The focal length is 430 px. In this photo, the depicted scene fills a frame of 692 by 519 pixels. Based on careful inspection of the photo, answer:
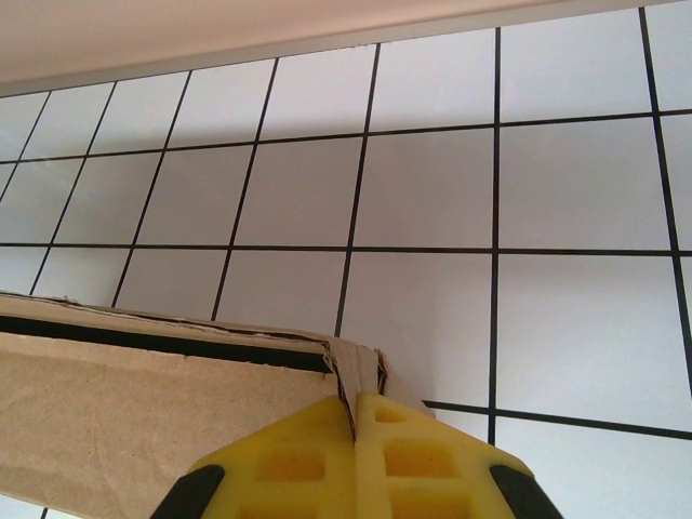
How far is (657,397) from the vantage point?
8.80 inches

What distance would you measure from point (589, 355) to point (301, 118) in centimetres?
28.2

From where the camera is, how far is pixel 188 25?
0.435m

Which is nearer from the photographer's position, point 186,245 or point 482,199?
point 482,199

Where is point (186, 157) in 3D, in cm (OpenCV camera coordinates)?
(-14.7, -9.9, 39.3)

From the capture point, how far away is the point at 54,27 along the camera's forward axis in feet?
1.521

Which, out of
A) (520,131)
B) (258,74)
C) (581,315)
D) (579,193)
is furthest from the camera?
(258,74)

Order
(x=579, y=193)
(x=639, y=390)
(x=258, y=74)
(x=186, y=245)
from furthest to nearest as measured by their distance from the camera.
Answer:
1. (x=258, y=74)
2. (x=186, y=245)
3. (x=579, y=193)
4. (x=639, y=390)

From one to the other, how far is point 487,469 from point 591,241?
24.5 cm

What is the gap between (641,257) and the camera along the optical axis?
0.250 m

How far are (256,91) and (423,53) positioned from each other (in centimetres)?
15.5

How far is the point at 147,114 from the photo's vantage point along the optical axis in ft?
1.419

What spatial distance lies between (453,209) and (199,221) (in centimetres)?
20.8

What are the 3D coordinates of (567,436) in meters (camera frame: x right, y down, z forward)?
(0.120, 0.093, 0.228)

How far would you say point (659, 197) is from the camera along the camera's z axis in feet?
0.853

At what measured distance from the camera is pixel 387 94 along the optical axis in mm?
352

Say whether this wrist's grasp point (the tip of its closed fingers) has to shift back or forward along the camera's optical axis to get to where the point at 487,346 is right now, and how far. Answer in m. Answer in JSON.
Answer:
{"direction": "forward", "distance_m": 0.164}

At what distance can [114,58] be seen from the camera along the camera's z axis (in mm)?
491

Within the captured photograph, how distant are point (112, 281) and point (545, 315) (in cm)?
33.7

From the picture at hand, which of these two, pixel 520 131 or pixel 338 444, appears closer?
pixel 338 444

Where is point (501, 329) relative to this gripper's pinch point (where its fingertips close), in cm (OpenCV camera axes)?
(9.2, 0.5, 16.6)

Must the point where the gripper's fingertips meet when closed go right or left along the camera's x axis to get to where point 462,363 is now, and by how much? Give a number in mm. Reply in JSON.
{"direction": "right", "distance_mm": 68}

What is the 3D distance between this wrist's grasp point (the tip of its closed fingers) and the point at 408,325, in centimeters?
18.7

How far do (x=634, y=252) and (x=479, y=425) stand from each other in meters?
0.138

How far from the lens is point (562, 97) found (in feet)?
0.998

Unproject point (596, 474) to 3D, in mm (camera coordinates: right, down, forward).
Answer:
(130, 109, 219)

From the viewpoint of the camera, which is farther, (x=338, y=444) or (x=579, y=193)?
(x=579, y=193)
